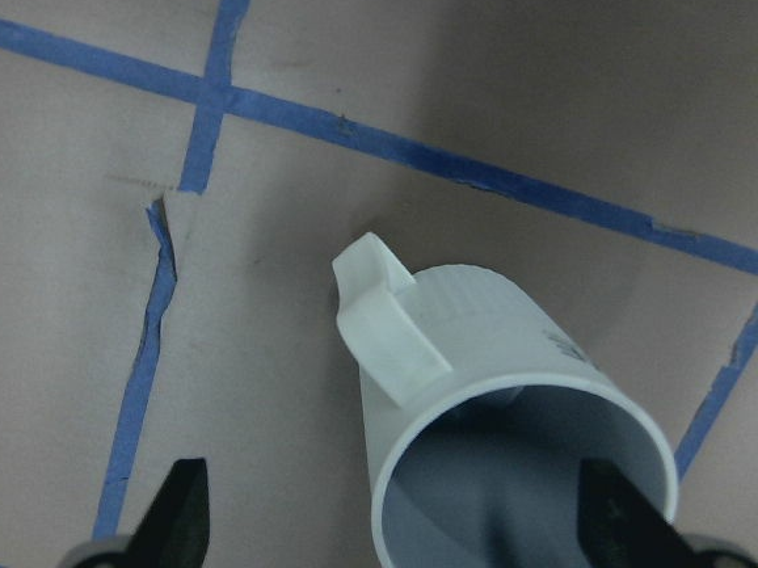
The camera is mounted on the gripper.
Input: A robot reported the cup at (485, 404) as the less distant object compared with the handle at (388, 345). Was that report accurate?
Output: no
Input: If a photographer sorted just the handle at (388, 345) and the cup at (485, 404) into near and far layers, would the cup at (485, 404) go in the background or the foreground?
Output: the background
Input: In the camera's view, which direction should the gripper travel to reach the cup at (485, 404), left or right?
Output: right
